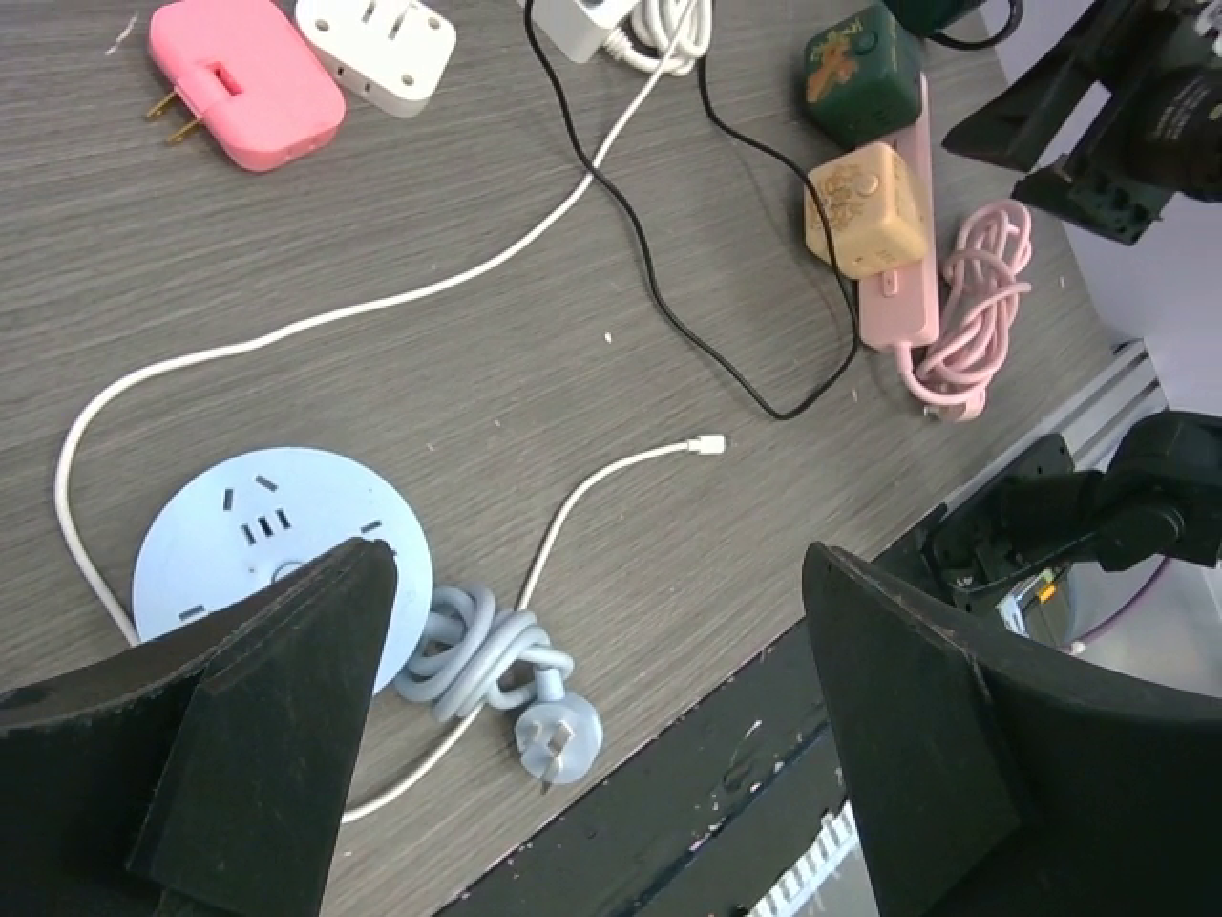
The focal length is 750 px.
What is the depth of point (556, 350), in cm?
37.5
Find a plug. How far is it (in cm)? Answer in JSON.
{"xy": [558, 734], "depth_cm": 31.0}
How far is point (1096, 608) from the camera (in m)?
0.60
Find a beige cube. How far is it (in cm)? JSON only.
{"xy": [867, 186], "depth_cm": 43.6}
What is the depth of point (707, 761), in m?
0.38
